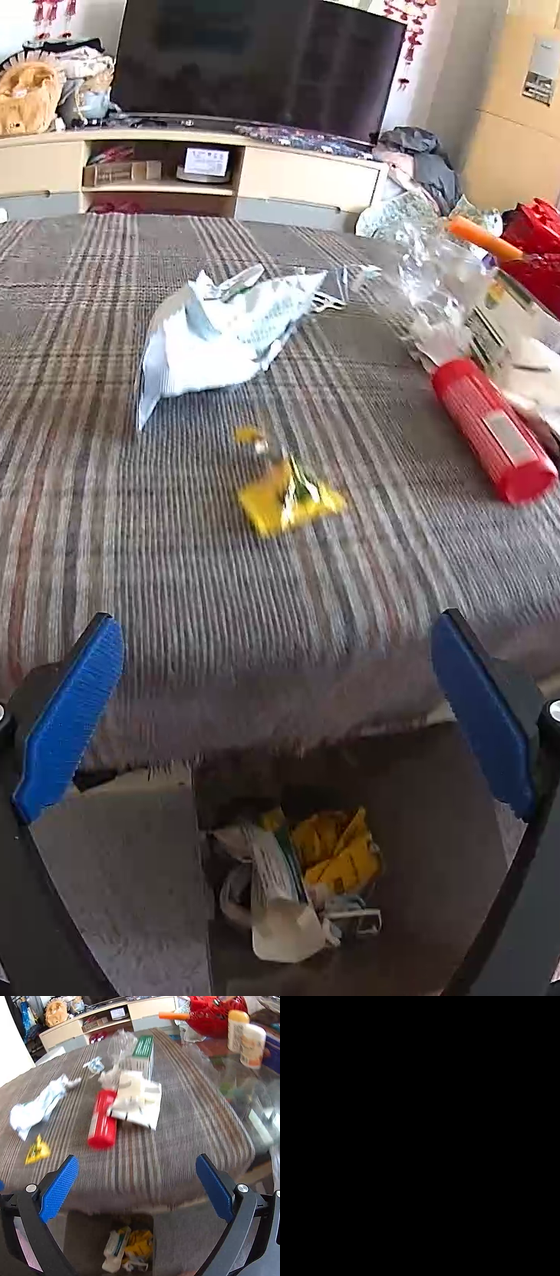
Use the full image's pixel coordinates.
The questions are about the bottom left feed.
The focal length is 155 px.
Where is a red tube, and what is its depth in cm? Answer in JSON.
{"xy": [103, 1120], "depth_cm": 18.5}
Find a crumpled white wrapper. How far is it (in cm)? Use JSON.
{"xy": [38, 1105], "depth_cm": 23.5}
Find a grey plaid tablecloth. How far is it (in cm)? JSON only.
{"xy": [161, 1150], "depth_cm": 17.0}
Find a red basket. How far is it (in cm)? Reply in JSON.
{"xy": [211, 1012], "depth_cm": 28.1}
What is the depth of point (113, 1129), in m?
0.184
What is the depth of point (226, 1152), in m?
0.146
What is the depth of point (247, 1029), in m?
0.205
